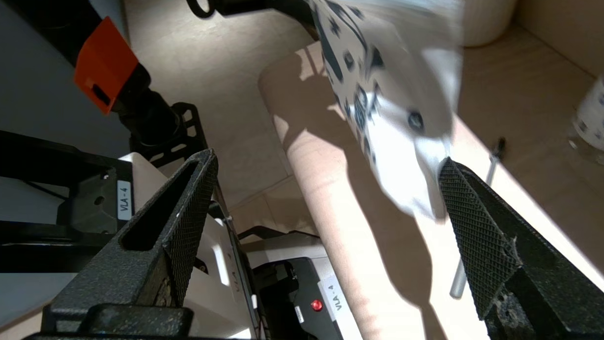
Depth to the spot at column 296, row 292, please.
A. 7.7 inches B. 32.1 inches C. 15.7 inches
B
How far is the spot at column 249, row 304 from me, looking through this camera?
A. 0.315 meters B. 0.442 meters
B
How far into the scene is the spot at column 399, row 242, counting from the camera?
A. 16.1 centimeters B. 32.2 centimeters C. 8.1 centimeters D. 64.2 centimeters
B
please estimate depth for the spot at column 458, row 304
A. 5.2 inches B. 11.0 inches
B
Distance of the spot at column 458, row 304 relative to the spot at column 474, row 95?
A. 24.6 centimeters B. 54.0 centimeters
A
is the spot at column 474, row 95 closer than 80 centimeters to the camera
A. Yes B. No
A
